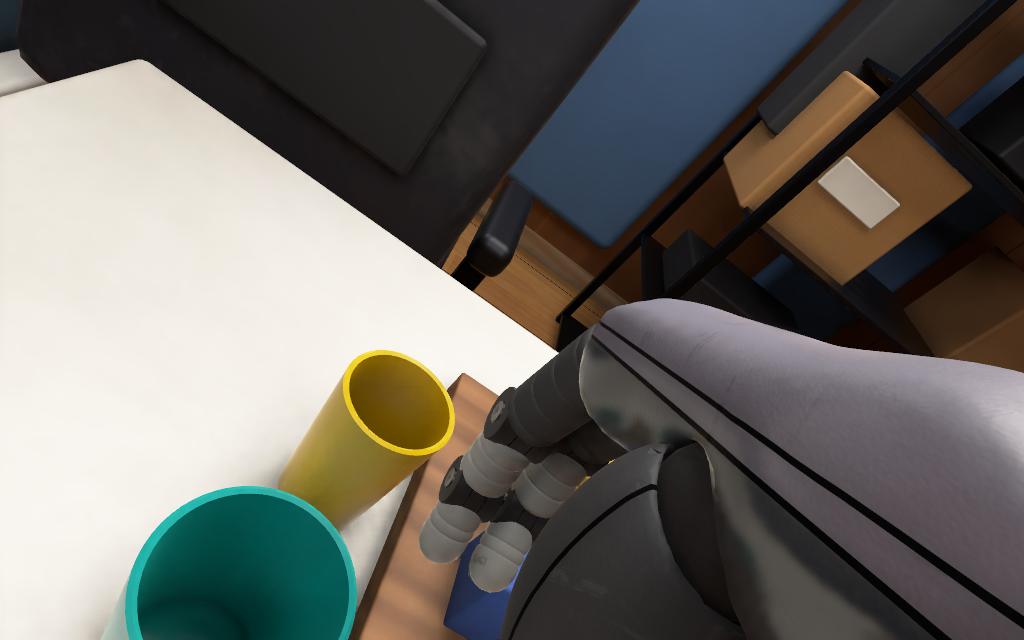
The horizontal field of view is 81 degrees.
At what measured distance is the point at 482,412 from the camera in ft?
1.322

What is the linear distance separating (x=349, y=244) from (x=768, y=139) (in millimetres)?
1368

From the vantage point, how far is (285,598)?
23.1cm

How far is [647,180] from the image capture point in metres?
2.028

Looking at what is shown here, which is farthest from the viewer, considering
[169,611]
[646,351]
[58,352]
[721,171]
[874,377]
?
[721,171]

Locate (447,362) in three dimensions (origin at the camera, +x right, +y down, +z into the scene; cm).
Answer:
(-4.8, 3.2, 44.9)

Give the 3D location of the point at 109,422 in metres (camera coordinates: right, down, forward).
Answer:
(-0.186, 0.047, 0.280)

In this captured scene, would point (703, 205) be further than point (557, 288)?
No

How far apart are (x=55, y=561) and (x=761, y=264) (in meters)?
2.362

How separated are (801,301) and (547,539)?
7.611 feet

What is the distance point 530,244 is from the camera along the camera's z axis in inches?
94.98

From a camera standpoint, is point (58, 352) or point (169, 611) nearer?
point (169, 611)

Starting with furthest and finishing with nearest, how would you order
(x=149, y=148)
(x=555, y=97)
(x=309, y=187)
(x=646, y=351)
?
(x=555, y=97) → (x=309, y=187) → (x=149, y=148) → (x=646, y=351)

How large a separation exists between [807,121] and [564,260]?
1153 mm

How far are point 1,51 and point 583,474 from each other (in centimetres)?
108.5

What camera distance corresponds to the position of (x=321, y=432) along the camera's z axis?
0.269 metres

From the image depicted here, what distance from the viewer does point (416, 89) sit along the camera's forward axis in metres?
0.531

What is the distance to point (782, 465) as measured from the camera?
2.40 inches

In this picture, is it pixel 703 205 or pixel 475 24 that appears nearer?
pixel 475 24

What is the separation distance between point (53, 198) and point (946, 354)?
1932 millimetres

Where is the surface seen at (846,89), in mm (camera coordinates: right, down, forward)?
(735, -506, 1328)

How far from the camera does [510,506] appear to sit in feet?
0.574

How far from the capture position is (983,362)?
1612mm
